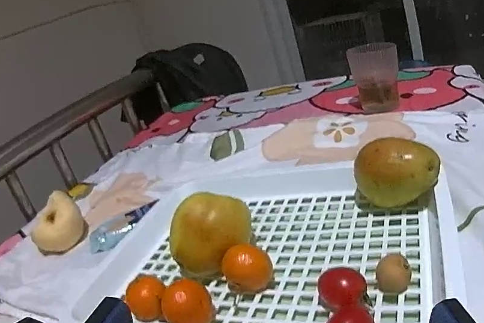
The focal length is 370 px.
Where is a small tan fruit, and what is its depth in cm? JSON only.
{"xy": [393, 272], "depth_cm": 23.4}
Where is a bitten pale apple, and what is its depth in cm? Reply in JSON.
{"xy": [58, 223], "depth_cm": 42.3}
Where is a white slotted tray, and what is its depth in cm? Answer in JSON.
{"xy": [439, 228], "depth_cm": 25.5}
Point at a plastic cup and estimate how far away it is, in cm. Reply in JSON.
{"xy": [372, 76], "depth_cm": 57.0}
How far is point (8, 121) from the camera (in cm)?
142.2
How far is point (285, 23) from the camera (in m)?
2.036
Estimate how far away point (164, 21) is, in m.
2.140
